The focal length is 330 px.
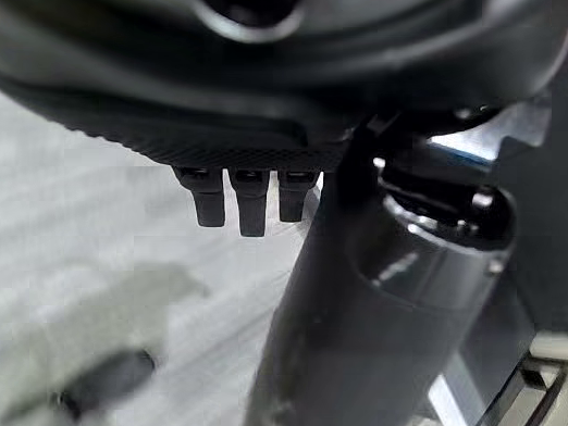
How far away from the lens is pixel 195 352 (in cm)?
58.3

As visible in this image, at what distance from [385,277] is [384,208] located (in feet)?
0.053

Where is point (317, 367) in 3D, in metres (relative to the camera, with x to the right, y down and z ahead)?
(0.009, 0.043, 0.089)

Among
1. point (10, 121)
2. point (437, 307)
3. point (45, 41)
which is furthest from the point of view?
point (10, 121)

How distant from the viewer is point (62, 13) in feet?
0.156

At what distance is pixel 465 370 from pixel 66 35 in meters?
0.765

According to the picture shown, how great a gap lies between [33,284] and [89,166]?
207 millimetres

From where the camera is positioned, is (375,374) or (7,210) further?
(7,210)

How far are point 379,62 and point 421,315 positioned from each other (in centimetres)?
5.4

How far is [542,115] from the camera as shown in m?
0.067

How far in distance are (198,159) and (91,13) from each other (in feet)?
0.132

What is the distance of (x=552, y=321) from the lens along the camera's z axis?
0.781 metres

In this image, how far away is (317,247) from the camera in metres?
0.088

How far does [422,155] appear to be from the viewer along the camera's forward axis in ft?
0.230

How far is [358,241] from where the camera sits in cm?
7.6

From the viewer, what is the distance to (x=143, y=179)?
2.000ft

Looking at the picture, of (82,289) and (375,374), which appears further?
(82,289)

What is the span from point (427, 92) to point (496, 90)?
0.012 metres

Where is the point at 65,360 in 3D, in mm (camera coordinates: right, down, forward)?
(-335, 227, 502)

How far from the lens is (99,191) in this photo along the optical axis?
0.576 metres

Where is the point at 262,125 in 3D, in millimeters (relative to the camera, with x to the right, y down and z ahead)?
(-4, -17, 66)

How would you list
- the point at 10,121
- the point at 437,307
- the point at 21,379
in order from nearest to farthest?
1. the point at 437,307
2. the point at 21,379
3. the point at 10,121
